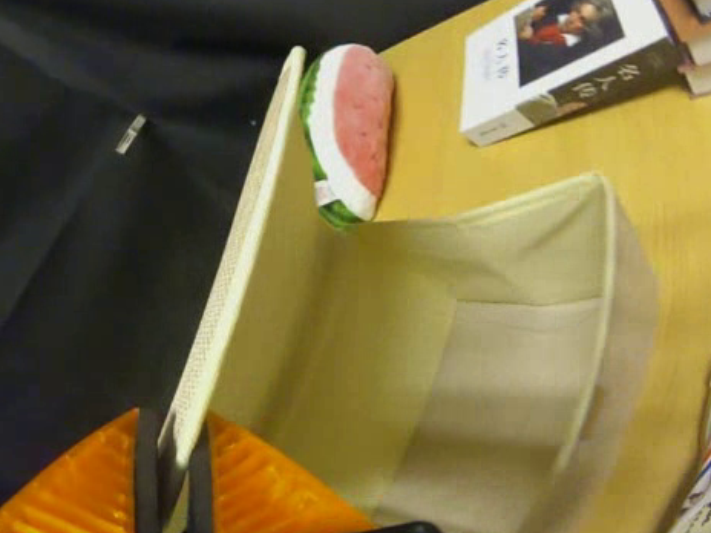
> Please tell me the depth of the white book at (561,43) as seen from the camera.
a: 274 mm b: 658 mm c: 424 mm
c: 424 mm
> Please tell me the depth of the watermelon-slice toy at (354,129) as seen from the camera.
a: 932 mm b: 597 mm c: 1457 mm d: 382 mm
b: 597 mm
> Please tell me the depth of point (460,153) as seen from the camera.
a: 566 mm b: 1134 mm c: 282 mm
a: 566 mm
> Please tell me the depth of point (216,207) as seen from the camera.
a: 1023 mm b: 2064 mm
a: 1023 mm
